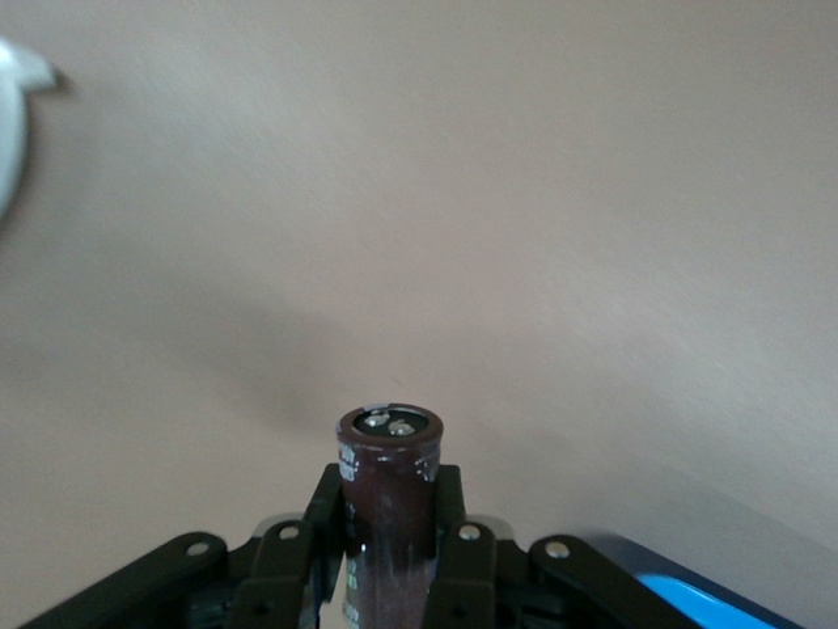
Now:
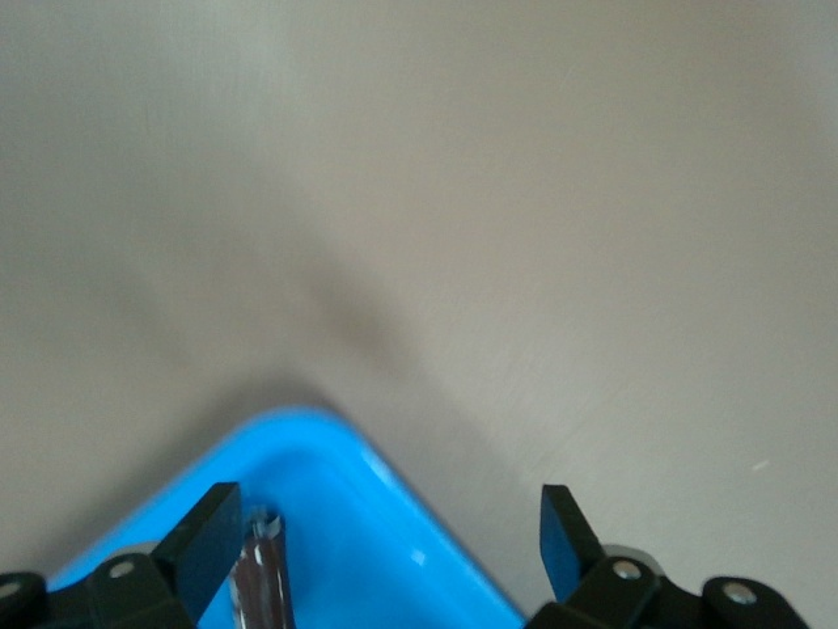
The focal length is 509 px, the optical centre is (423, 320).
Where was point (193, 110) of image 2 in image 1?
[430, 351]
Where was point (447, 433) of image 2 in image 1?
[744, 528]
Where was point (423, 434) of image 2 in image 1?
[723, 537]
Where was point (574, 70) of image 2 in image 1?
[751, 161]
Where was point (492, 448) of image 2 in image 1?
[793, 527]
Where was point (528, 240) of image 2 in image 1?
[761, 334]
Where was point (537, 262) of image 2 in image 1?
[777, 350]
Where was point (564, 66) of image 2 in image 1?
[741, 161]
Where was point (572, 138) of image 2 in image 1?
[772, 223]
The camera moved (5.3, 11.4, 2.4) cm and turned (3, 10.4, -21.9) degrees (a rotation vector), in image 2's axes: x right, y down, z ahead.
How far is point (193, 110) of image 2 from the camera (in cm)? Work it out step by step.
In image 1: (430, 351)
Lens distortion: small
Without the rotation = (430, 351) rotated by (-3, -10.4, 21.9) degrees = (321, 361)
Disparity in y = 361 − 110 = 251 px
Pixels from centre = 361 − 320 = 41 px
Depth = (focal length × move down − pixels from centre × move ahead) ÷ disparity = (509 × 11.4 − 41 × 2.4) ÷ 251 = (5802.6 − 98.4) ÷ 251 = 5704.2 ÷ 251 = 22.7 cm
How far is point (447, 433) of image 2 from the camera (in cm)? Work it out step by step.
In image 1: (744, 528)
Lens distortion: small
Without the rotation = (744, 528) rotated by (-3, -10.4, 21.9) degrees = (539, 626)
Disparity in y = 626 − 433 = 193 px
Pixels from centre = 626 − 320 = 306 px
Depth = (focal length × move down − pixels from centre × move ahead) ÷ disparity = (509 × 11.4 − 306 × 2.4) ÷ 193 = (5802.6 − 734.4) ÷ 193 = 5068.2 ÷ 193 = 26.3 cm
